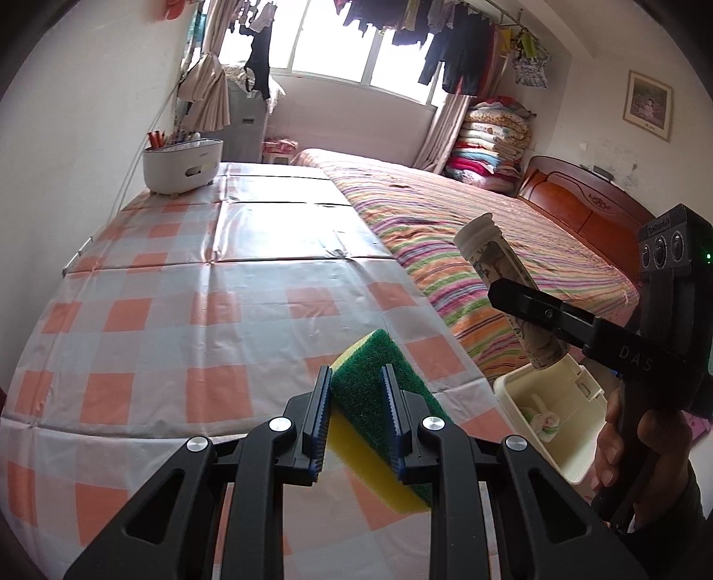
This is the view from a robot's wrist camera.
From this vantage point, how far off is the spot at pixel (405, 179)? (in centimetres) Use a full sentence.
From the lens, the spot at pixel (405, 179) is about 108 centimetres away.
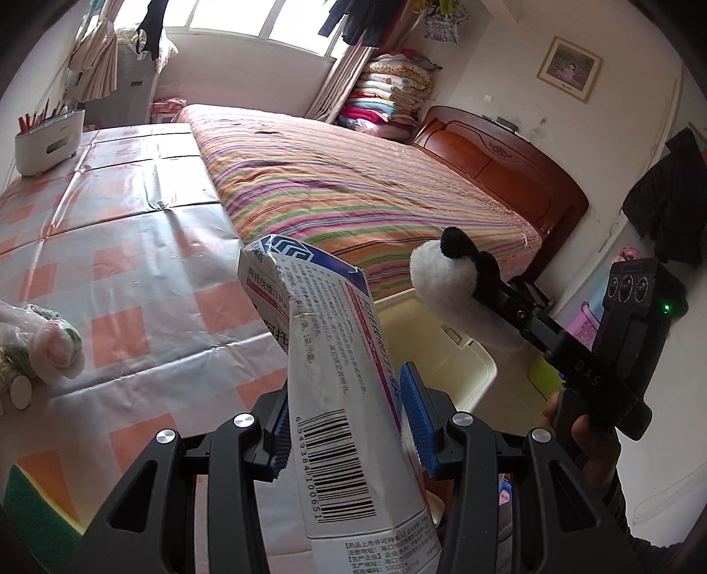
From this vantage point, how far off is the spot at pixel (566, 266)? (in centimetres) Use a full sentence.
From the lens, the spot at pixel (566, 266) is about 158 centimetres away.
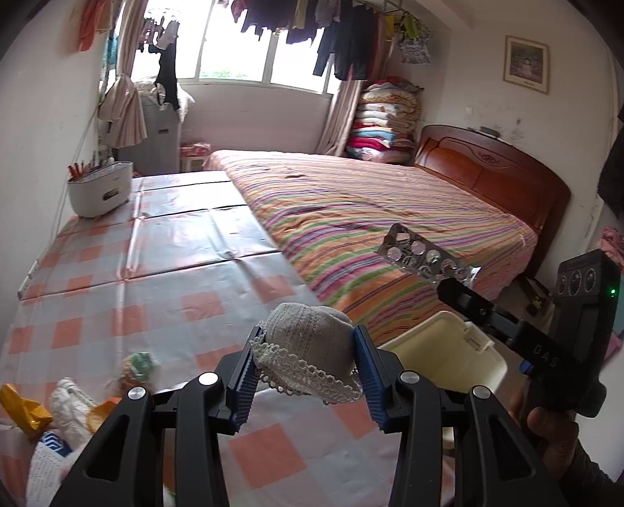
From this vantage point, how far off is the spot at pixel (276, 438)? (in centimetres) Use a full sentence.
From the lens, the spot at pixel (276, 438) is about 18 centimetres away.
